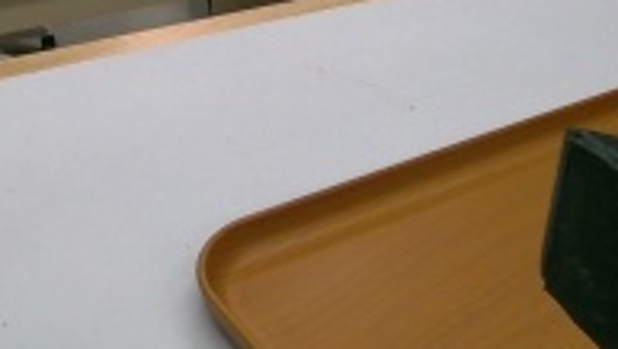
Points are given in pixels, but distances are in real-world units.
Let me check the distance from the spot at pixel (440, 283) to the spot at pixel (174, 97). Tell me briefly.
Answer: Around 19.6 centimeters.
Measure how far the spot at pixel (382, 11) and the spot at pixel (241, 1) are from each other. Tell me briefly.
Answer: They're about 125.3 centimeters apart.
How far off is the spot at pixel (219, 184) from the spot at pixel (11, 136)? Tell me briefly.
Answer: roughly 12.1 centimeters
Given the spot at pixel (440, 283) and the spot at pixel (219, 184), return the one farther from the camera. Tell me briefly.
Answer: The spot at pixel (219, 184) is farther.
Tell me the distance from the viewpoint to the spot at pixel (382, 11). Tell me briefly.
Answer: About 53.6 centimeters from the camera.
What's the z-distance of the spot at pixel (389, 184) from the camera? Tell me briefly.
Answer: Roughly 29.6 centimeters from the viewpoint.
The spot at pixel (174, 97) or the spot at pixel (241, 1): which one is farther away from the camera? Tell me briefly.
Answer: Looks like the spot at pixel (241, 1).
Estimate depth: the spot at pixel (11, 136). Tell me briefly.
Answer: I'd estimate 33.9 centimeters.
